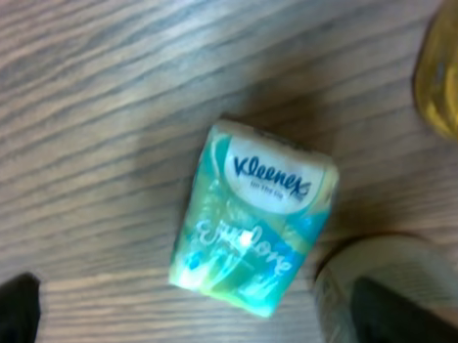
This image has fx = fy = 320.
From the image, the width of the green packet at (263, 181) is estimated at 5.1 centimeters.
